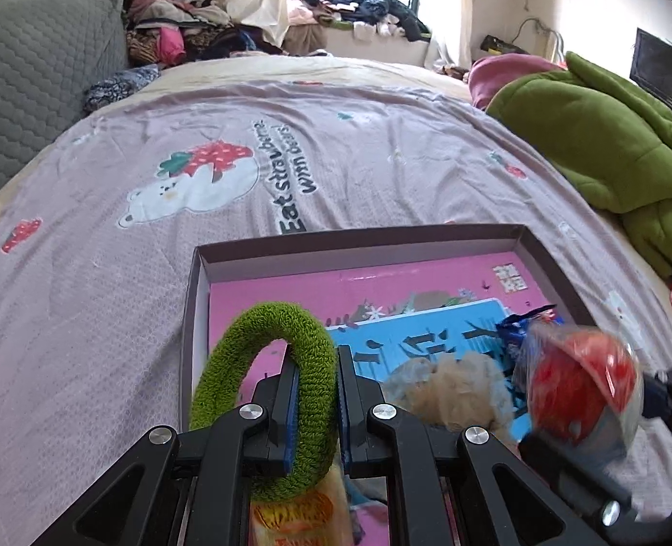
<question>Given the spot at column 457, row 212 and the spot at column 113, row 293, return the one closer to the camera. Tell me briefly.</question>
<answer>The spot at column 113, row 293, it seems.</answer>
<question>The spot at column 485, row 433 is how far from the camera in meters? No need to be exact. Tell me briefly.</question>
<answer>0.07 m or so.</answer>
<question>If you stretched a string from the spot at column 513, row 168 straight to the spot at column 457, row 212, how long would it be in meters? No need to be exact. Tell me briefly.</question>
<answer>My estimate is 0.22 m.</answer>
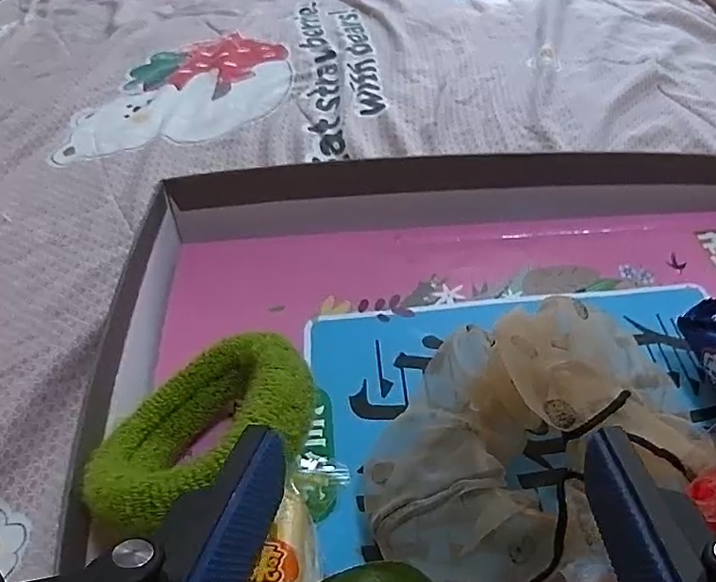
<question>Given the spot at column 649, row 157 and the spot at column 16, row 14, return the one closer to the camera. Tell me briefly.</question>
<answer>The spot at column 649, row 157, it seems.</answer>
<question>The spot at column 231, row 244 is how far from the camera in meters? No need to be exact. Tell me briefly.</question>
<answer>0.25 m or so.</answer>
<question>If you stretched a string from the spot at column 16, row 14 straight to the spot at column 258, row 323, how long would it be in meters? No need to be exact. Tell me briefly.</question>
<answer>My estimate is 0.62 m.</answer>
